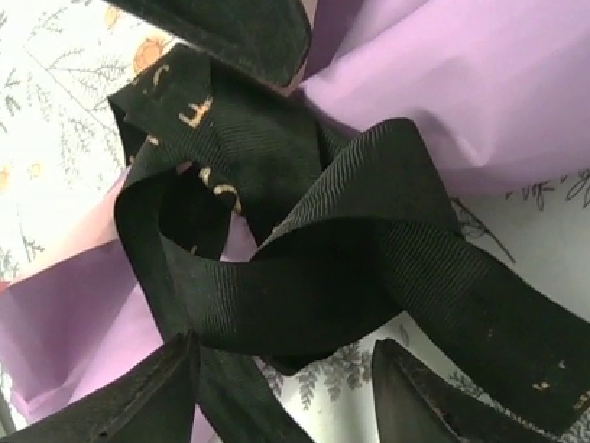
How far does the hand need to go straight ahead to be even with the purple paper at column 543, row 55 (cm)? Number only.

1.5

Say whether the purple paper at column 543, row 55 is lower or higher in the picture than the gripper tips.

higher

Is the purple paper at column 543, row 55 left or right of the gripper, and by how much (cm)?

4.7 to the right

